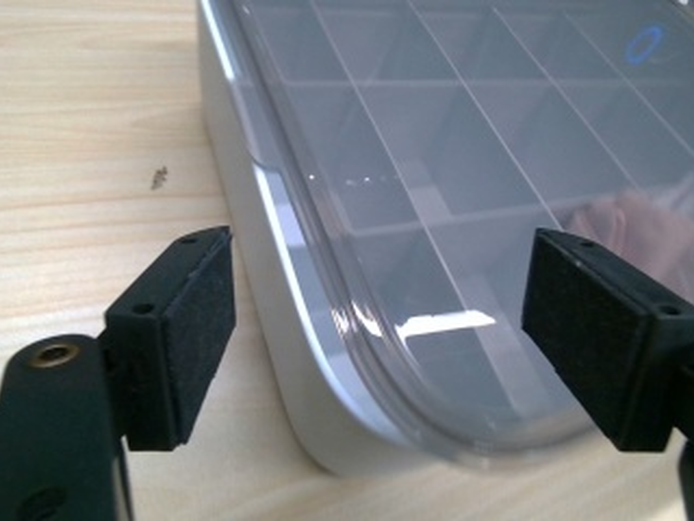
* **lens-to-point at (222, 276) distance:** 9.4 cm
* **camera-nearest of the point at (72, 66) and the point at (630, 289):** the point at (630, 289)
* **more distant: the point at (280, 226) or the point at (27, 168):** the point at (27, 168)
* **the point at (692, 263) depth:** 19.9 cm
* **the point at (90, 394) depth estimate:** 6.1 cm
